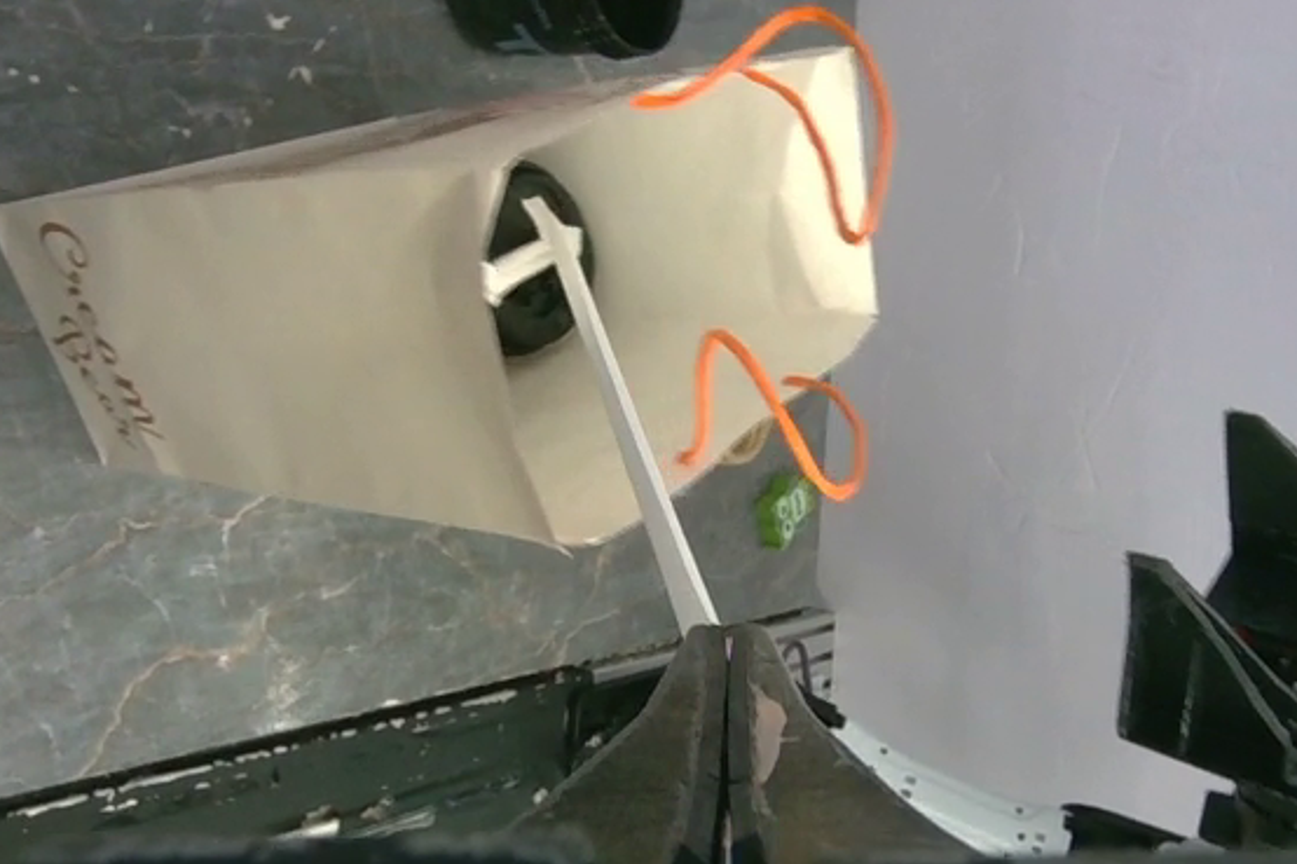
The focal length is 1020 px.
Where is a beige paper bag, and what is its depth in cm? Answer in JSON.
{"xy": [251, 284], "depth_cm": 32.0}
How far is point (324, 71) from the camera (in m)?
0.502
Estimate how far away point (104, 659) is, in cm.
44.1
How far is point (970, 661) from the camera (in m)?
0.971
